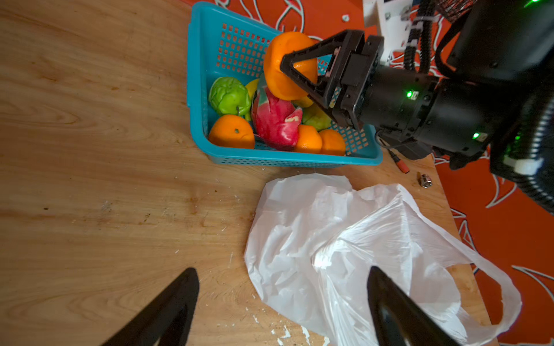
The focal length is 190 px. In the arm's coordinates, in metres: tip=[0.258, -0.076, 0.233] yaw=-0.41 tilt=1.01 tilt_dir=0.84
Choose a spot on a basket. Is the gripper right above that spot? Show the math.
Basket: pixel (229, 40)
Going straight down, the gripper lands at: (207, 275)
Error right in the picture ≈ -0.029 m, ignoring height (the point only appears right of the landing spot because of the viewpoint)
Error up in the picture ≈ 0.369 m
Picture right, in the arm's axes = (cos(yaw), sin(yaw)) = (cos(-0.41), sin(-0.41)) = (0.917, -0.399)
Picture up, in the arm's axes = (-sin(yaw), cos(yaw)) = (0.399, 0.917)
Move = error right × picture right + error up × picture up = -0.029 × (0.917, -0.399) + 0.369 × (0.399, 0.917) = (0.121, 0.350) m
Target = tip + move = (0.258, -0.076) + (0.121, 0.350) = (0.379, 0.274) m
Length of the move = √(0.121² + 0.350²) = 0.370 m
Lined up (within 0.02 m)? 0.370 ≥ 0.02, so no
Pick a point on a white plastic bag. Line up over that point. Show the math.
White plastic bag: pixel (327, 229)
Going straight down, the gripper lands at: (207, 275)
Error right in the picture ≈ 0.116 m
Error up in the picture ≈ 0.046 m
Picture right, in the arm's axes = (cos(yaw), sin(yaw)) = (cos(-0.41), sin(-0.41)) = (0.917, -0.399)
Picture up, in the arm's axes = (-sin(yaw), cos(yaw)) = (0.399, 0.917)
Move = error right × picture right + error up × picture up = 0.116 × (0.917, -0.399) + 0.046 × (0.399, 0.917) = (0.125, -0.004) m
Target = tip + move = (0.258, -0.076) + (0.125, -0.004) = (0.383, -0.080) m
Length of the move = √(0.125² + (-0.004)²) = 0.125 m
Already lined up (within 0.02 m)? 0.125 ≥ 0.02, so no
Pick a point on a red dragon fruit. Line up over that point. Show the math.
Red dragon fruit: pixel (275, 117)
Going straight down, the gripper lands at: (207, 275)
Error right in the picture ≈ 0.065 m
Error up in the picture ≈ 0.227 m
Picture right, in the arm's axes = (cos(yaw), sin(yaw)) = (cos(-0.41), sin(-0.41)) = (0.917, -0.399)
Picture up, in the arm's axes = (-sin(yaw), cos(yaw)) = (0.399, 0.917)
Move = error right × picture right + error up × picture up = 0.065 × (0.917, -0.399) + 0.227 × (0.399, 0.917) = (0.150, 0.182) m
Target = tip + move = (0.258, -0.076) + (0.150, 0.182) = (0.408, 0.106) m
Length of the move = √(0.150² + 0.182²) = 0.236 m
Already lined up (within 0.02 m)? 0.236 ≥ 0.02, so no
